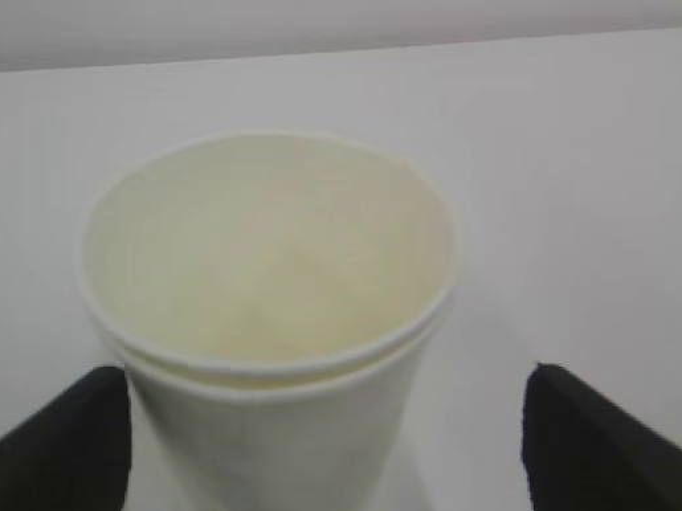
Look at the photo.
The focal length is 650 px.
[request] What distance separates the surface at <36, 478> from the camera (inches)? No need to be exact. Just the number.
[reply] 3
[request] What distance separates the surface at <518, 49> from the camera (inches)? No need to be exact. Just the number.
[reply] 16
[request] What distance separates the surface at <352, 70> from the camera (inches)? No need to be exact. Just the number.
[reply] 14
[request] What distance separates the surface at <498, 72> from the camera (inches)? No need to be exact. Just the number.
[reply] 15
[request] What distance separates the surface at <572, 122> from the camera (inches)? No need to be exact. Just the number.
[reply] 13
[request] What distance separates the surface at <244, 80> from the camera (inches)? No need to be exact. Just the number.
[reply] 14
